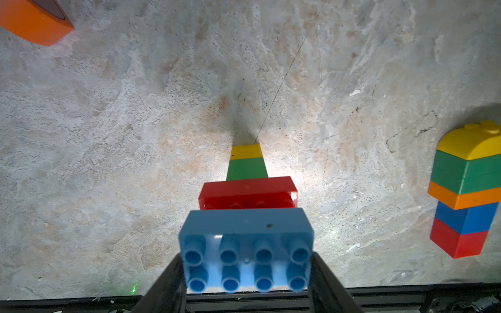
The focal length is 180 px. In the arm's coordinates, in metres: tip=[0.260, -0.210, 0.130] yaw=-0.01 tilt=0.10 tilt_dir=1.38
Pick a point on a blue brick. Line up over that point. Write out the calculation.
Blue brick: at (245, 238)
Where the gripper would land: (247, 259)
Gap right in the picture ≈ -0.001 m
Gap up in the picture ≈ 0.021 m
Picture right, in the arm's axes = (cos(yaw), sin(yaw)) = (cos(-0.01), sin(-0.01)) = (1.000, -0.010)
Picture up, in the arm's axes = (-sin(yaw), cos(yaw)) = (0.010, 1.000)
Move = gap right · picture right + gap up · picture up = -0.001 · (1.000, -0.010) + 0.021 · (0.010, 1.000) = (-0.001, 0.021) m
Goal = tip + move = (0.260, -0.210) + (-0.001, 0.021) = (0.259, -0.189) m
Distance to move = √((-0.001)² + 0.021²) = 0.021 m
Lined up before moving (within 0.02 m)? 0.021 ≥ 0.02, so no
